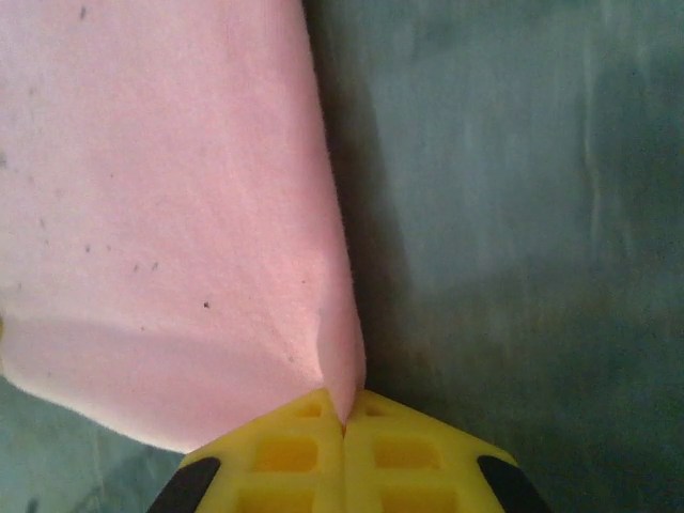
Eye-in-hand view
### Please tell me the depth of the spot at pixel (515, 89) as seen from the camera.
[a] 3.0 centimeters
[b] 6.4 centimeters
b

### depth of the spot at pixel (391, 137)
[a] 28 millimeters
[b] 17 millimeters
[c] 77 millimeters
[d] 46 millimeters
c

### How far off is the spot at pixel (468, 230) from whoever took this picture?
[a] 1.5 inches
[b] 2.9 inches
b

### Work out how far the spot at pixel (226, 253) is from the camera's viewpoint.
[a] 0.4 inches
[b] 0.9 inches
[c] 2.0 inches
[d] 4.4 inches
d

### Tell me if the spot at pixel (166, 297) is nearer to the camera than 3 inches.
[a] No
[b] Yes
a

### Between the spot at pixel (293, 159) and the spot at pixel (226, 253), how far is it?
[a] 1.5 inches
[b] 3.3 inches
a

